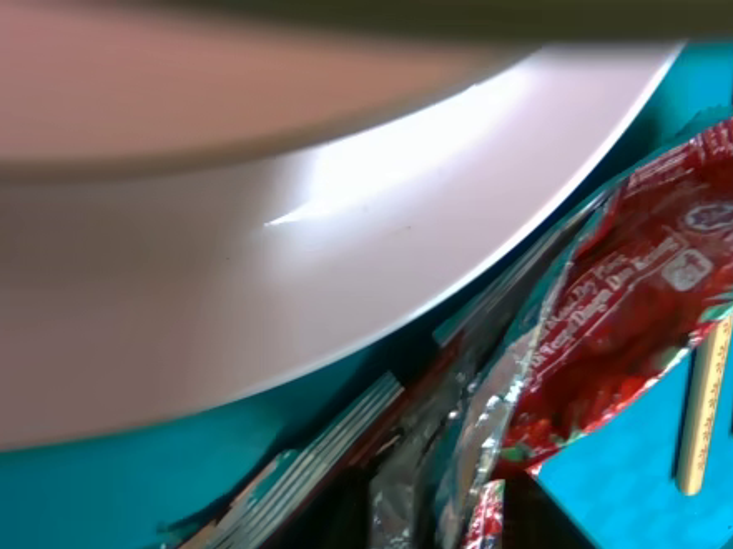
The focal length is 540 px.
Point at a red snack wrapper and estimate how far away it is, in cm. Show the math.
Location: (718, 208)
Endpoints: (592, 236), (694, 346)
Apparent size = sqrt((694 - 592)^2 + (346 - 236)^2) = 150 px
True size ≈ 2.2 cm
Distance = focal length * true size / apparent size = 540 * 2.2 / 150 = 7.9 cm
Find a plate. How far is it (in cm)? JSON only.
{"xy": [120, 300], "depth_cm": 7.0}
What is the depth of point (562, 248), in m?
0.08
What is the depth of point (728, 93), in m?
0.11
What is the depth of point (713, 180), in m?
0.08
